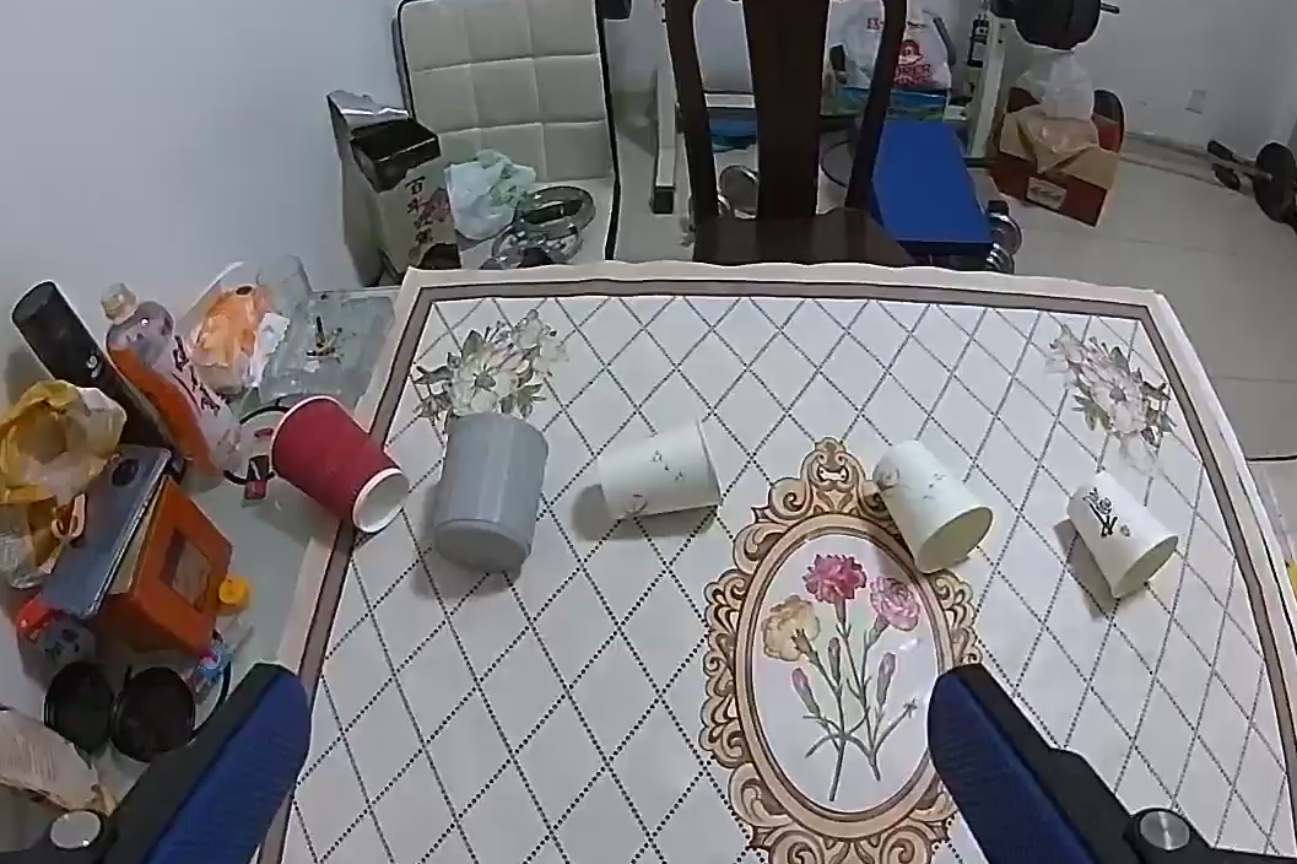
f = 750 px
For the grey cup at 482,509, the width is 8 cm.
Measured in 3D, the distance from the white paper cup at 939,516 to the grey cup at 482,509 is 33 cm.
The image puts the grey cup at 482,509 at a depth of 54 cm.
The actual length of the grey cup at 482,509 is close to 12 cm.
